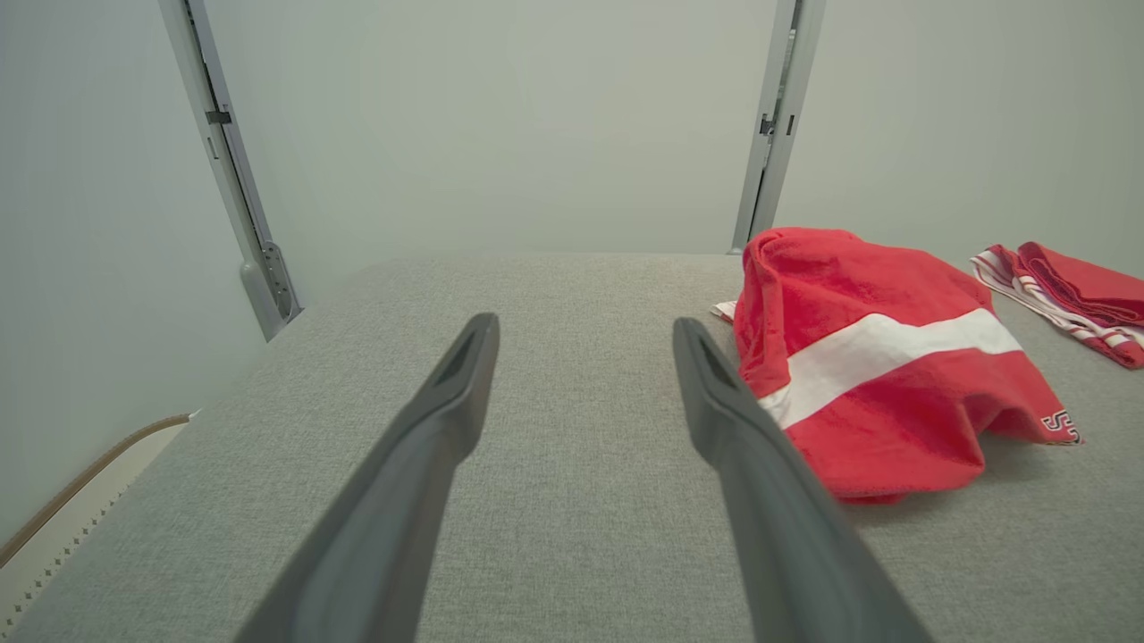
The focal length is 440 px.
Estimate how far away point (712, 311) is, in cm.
40.7
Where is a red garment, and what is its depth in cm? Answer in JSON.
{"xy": [876, 358], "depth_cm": 24.4}
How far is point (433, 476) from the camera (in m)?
0.072
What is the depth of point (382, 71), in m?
0.760
